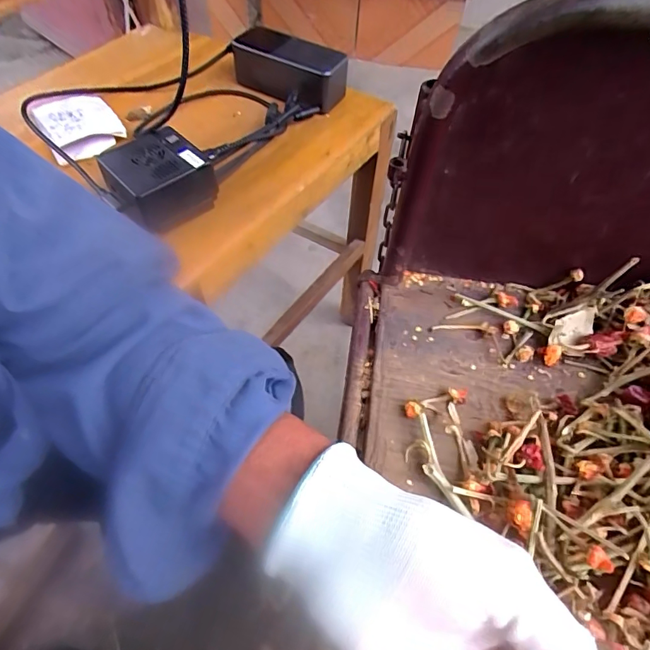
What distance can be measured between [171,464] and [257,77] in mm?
478

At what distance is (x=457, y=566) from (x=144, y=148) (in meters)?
0.407

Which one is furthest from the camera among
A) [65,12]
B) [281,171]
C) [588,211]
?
[65,12]

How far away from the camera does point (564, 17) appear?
8.42 inches

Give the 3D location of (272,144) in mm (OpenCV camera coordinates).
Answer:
(-57, -193, 492)

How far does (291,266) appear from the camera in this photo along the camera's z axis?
36.50 inches

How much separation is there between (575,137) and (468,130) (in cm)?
6.2

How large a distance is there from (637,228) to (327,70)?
1.117 feet

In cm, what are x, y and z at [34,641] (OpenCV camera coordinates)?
(-37.1, 40.4, 58.5)

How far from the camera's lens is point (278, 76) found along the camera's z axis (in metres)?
0.523

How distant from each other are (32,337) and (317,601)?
203 millimetres

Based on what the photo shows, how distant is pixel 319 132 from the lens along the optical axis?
51.0 centimetres

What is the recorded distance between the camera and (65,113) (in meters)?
0.502

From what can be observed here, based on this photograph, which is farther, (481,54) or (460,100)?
(460,100)

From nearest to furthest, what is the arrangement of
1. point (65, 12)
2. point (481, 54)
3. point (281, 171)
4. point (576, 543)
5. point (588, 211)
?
1. point (481, 54)
2. point (576, 543)
3. point (588, 211)
4. point (281, 171)
5. point (65, 12)

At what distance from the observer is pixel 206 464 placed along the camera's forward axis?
0.227m

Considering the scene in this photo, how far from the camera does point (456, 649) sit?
17.7cm

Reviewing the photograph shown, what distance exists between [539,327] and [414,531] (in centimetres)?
25.0

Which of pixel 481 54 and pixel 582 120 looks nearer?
pixel 481 54

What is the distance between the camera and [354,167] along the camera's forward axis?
53.6cm

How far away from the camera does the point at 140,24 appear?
0.643m

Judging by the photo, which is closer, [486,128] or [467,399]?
[486,128]

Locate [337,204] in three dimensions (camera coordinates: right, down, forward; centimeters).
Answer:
(2.7, -26.0, 99.1)
